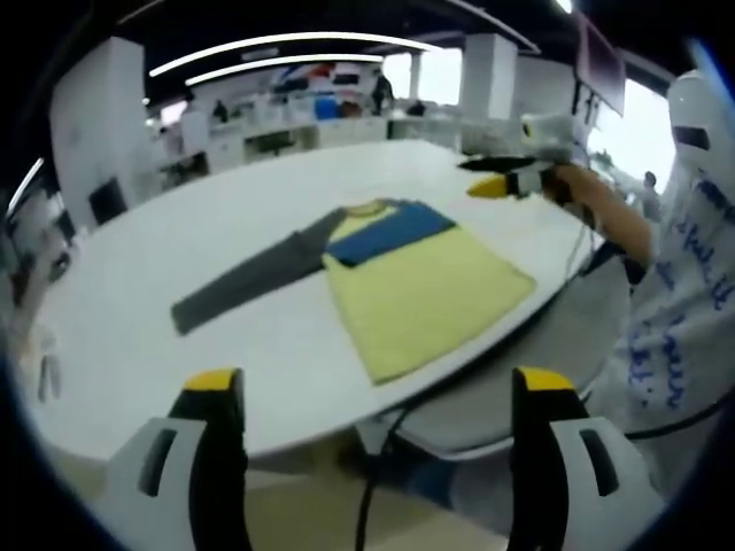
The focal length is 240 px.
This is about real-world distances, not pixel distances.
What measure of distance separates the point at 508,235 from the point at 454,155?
772 millimetres

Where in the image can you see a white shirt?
[679,310]

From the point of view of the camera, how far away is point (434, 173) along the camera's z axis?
2.855 ft

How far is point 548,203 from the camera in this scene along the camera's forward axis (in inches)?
29.83

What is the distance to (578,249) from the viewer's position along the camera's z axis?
53.2cm

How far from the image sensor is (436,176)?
855 mm

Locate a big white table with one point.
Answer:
(139, 310)

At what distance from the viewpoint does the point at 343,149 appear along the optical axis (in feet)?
3.682

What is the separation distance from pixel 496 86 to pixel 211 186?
4.661 meters

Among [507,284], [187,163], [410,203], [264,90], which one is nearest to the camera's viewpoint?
[507,284]

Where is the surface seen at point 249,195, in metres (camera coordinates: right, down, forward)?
(-0.417, -0.243, 0.706)

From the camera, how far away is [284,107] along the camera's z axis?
1.959m

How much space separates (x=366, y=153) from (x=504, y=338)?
1.016 metres

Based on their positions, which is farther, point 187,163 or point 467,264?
point 187,163

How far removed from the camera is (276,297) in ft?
1.272

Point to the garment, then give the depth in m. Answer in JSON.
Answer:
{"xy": [391, 270], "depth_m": 0.444}

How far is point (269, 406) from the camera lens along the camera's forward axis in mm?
249

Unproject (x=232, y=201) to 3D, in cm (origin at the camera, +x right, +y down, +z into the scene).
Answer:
(-47.0, -22.2, 68.0)

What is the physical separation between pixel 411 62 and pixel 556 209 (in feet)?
22.277

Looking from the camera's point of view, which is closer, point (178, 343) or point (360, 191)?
point (178, 343)
